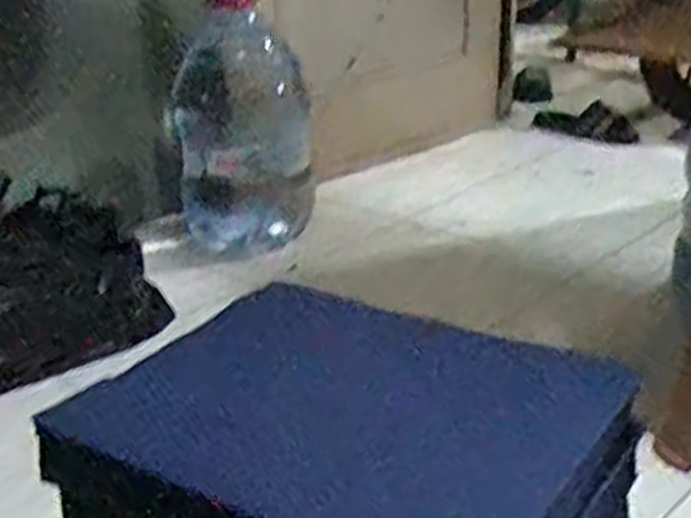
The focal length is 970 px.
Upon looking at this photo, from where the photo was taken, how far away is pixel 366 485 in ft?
2.543

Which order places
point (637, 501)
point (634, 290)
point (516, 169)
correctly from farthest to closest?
point (516, 169) > point (634, 290) > point (637, 501)

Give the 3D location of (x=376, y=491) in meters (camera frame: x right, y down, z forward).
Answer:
(0.024, 0.187, 0.775)

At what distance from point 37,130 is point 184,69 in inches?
10.85

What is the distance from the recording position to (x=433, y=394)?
2.564 feet

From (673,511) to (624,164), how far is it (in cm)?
108.9

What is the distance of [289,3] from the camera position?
1855mm

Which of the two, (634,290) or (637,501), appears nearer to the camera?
(637,501)

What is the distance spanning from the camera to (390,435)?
2.549 feet

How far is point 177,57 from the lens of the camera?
5.268ft

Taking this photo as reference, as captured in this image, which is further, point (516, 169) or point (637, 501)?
point (516, 169)

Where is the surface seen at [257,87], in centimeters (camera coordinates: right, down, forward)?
(-14.8, -28.6, 164.9)

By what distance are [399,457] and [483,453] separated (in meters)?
0.067

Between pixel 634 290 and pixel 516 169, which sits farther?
pixel 516 169

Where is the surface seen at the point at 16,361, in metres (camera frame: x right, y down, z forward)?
(-0.499, 0.155, 1.445)

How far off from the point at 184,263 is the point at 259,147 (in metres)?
0.236

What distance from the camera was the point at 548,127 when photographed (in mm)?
2196

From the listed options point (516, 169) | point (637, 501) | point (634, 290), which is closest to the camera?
point (637, 501)

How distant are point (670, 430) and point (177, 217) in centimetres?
90.3

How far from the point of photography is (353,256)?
1.625 metres

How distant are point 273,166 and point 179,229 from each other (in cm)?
19.7

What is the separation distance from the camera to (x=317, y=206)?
1735mm

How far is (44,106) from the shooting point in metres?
1.353
